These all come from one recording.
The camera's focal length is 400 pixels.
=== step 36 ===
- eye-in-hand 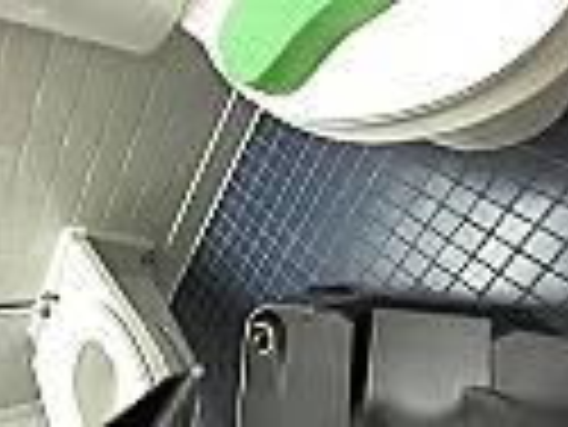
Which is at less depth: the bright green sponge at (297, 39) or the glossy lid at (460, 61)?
glossy lid
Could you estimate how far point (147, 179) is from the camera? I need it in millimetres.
1070
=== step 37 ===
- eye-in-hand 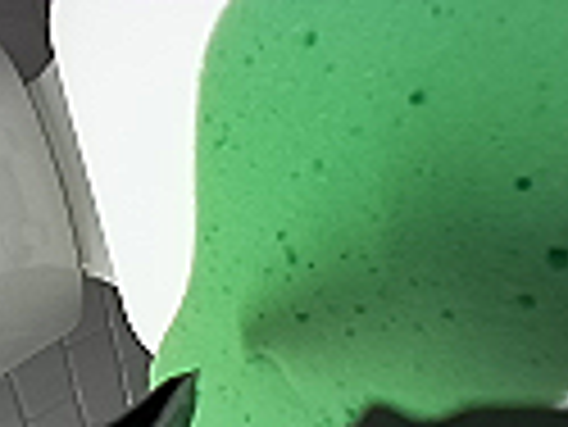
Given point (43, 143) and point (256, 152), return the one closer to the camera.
point (256, 152)
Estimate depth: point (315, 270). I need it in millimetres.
125
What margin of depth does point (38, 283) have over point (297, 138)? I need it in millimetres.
265
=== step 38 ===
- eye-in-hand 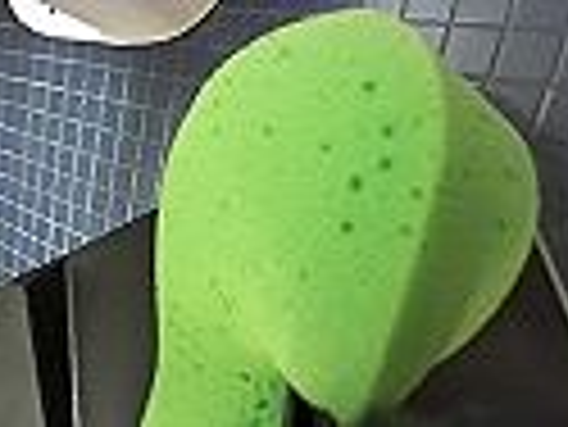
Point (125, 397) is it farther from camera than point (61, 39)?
no
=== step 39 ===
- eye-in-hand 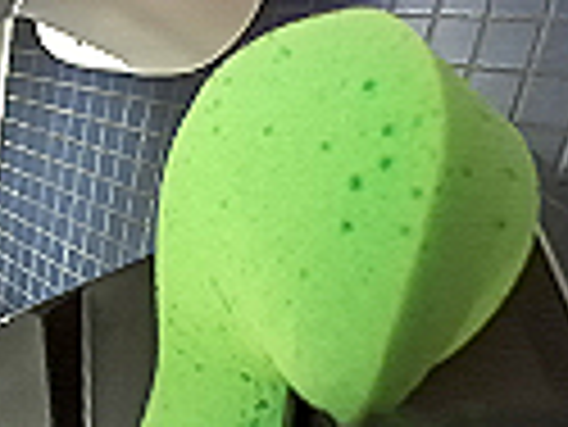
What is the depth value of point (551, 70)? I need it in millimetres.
421
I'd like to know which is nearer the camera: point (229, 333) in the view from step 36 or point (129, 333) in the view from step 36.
point (129, 333) in the view from step 36
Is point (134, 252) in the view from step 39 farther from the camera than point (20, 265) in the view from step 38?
no
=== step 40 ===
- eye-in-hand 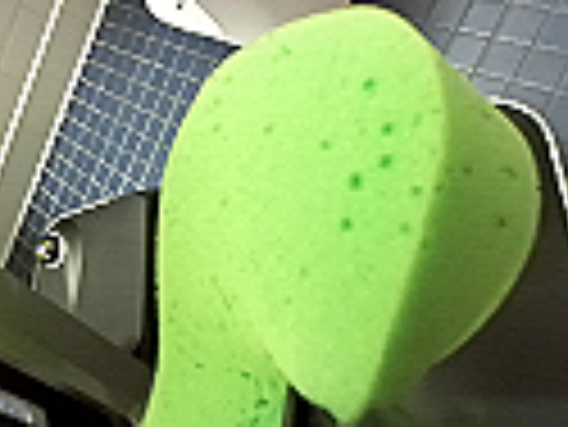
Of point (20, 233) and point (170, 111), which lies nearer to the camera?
point (170, 111)
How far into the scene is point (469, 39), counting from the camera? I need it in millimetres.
617
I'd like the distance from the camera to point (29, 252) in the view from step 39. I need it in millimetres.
842
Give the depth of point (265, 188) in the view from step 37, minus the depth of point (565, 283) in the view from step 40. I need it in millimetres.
-180
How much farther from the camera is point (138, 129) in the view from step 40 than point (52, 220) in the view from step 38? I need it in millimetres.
128
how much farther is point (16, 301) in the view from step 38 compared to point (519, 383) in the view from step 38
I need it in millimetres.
188
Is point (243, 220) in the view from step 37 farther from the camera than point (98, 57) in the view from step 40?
no
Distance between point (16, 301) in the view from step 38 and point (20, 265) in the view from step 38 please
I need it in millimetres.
535
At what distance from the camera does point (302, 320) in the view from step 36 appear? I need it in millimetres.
698
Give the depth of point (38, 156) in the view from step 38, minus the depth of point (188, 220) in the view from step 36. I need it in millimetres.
-465
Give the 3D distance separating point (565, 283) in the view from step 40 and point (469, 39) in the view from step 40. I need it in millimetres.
447
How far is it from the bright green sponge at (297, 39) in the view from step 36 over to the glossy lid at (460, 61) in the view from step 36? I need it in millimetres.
160
